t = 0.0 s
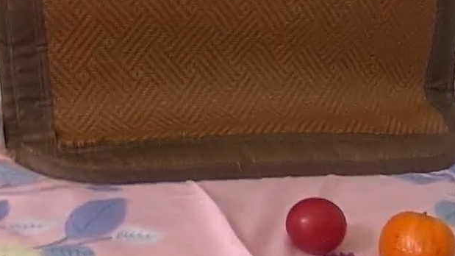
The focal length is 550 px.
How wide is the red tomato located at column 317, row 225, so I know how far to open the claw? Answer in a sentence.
The real-world width of the red tomato located at column 317, row 225 is close to 0.031 m.
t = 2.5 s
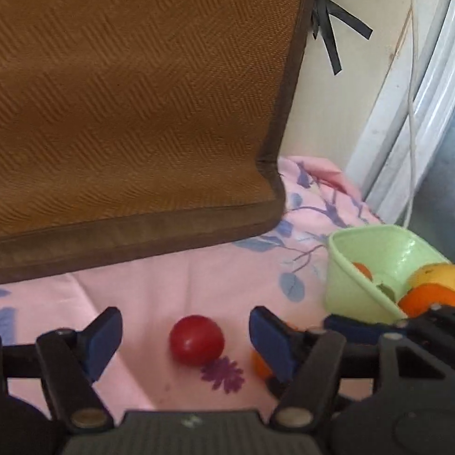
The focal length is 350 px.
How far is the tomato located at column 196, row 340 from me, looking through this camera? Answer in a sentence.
The estimated depth of the tomato located at column 196, row 340 from the camera is 0.171 m.
